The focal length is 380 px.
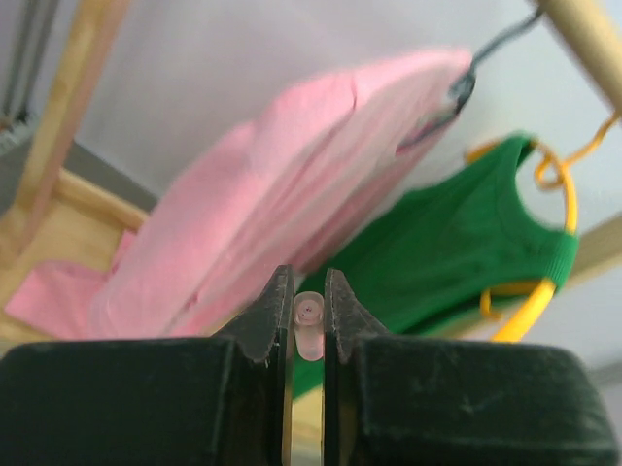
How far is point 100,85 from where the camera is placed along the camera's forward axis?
1.801ft

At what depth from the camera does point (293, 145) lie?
0.597 feet

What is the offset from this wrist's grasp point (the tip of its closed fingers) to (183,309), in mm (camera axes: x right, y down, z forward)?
(-73, 27, 73)

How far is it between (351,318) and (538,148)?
39.6cm

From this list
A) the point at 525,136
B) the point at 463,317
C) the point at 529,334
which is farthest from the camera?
the point at 529,334

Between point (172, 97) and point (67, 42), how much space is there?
28.5 cm

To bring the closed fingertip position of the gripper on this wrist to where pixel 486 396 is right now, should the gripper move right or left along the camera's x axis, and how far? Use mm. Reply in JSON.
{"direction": "right", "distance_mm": 17}

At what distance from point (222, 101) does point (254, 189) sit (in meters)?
0.409

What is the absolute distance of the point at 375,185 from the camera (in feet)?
1.348

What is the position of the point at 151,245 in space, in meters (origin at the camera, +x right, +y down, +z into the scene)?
(-0.093, 0.006, 0.219)

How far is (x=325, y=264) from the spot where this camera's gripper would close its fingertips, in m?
0.346

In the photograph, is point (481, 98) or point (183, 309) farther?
point (481, 98)

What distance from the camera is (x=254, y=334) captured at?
3.27 inches

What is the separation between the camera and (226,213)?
19.6 cm

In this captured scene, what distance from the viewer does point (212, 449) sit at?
1.16 inches

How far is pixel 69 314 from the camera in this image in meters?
0.448

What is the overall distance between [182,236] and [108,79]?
0.461 m

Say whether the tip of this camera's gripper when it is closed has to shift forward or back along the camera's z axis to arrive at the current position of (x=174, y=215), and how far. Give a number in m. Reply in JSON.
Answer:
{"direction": "forward", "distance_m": 0.068}

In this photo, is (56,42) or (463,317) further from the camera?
(56,42)

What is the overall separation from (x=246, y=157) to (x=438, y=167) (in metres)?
0.455

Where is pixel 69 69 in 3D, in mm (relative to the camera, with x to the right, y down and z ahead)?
(-183, -125, 285)

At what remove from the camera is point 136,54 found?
520 millimetres

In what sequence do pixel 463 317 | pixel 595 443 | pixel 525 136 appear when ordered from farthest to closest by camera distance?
pixel 525 136, pixel 463 317, pixel 595 443

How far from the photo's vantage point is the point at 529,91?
495 millimetres

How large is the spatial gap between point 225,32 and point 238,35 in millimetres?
17

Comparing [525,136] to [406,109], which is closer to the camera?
[406,109]

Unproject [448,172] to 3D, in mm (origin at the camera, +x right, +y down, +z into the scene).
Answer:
(210, -96, 584)
